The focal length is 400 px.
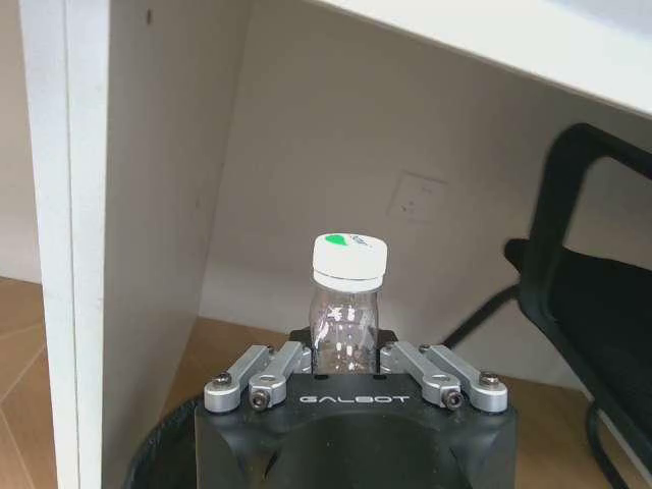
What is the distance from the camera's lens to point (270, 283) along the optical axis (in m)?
0.806

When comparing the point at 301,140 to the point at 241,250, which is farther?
the point at 241,250

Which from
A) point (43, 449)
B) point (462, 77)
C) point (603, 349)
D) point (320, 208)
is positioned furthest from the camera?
point (320, 208)

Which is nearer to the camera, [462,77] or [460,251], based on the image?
[462,77]

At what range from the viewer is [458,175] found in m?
0.705

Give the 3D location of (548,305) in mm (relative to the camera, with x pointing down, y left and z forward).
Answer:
(66, -257, 446)

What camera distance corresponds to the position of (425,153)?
68.0cm

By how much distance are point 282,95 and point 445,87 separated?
260 millimetres

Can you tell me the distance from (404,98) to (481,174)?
200mm

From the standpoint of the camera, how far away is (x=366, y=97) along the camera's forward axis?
0.630 meters

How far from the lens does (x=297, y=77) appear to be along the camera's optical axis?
1.999ft

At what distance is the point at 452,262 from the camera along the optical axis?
793mm

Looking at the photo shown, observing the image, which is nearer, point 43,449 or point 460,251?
point 43,449

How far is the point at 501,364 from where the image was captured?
93.2 centimetres

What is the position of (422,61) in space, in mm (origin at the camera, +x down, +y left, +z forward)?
(-286, -155, 608)

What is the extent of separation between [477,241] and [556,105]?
27.0cm

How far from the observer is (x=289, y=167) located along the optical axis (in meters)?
0.678

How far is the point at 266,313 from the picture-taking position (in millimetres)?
845

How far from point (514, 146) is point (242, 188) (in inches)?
18.87

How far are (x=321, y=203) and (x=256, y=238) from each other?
0.143 meters

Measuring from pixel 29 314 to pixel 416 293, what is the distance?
2.427 feet

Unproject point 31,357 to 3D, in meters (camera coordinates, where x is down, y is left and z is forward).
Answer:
(0.182, 0.482, 0.653)

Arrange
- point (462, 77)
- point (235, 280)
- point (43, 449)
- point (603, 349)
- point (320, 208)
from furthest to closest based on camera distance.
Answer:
point (235, 280) > point (320, 208) > point (462, 77) > point (43, 449) > point (603, 349)
